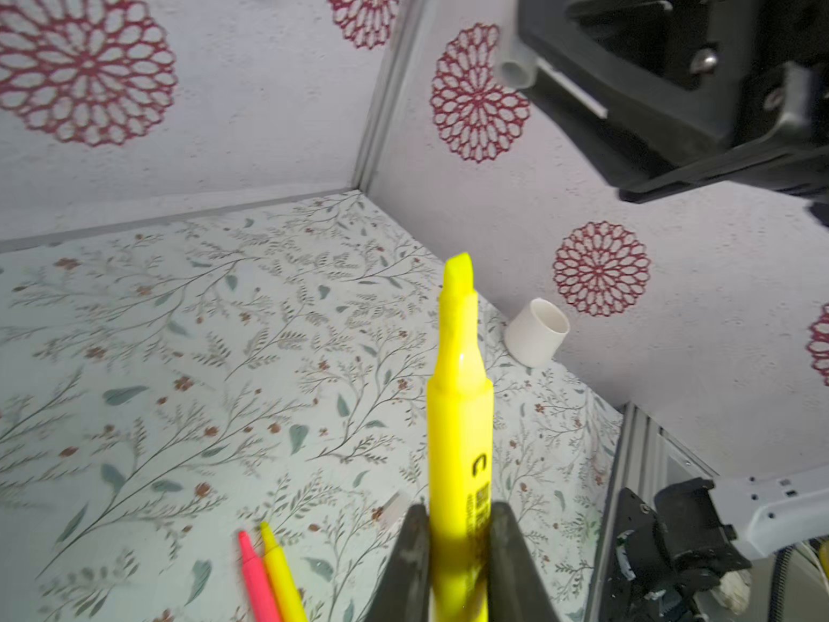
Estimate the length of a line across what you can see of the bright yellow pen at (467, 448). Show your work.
True size ~ 1.4 cm
Opposite edges: (427, 448), (492, 448)
Apparent size = 492 - 427 = 65 px
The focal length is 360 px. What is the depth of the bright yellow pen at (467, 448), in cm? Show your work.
Distance from the camera = focal length * true size / apparent size = 360 * 1.4 / 65 = 7.8 cm
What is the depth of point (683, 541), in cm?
38.5
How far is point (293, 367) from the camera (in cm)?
44.4
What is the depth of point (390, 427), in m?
0.449
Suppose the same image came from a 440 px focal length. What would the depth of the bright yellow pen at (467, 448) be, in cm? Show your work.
Distance from the camera = focal length * true size / apparent size = 440 * 1.4 / 65 = 9.5 cm
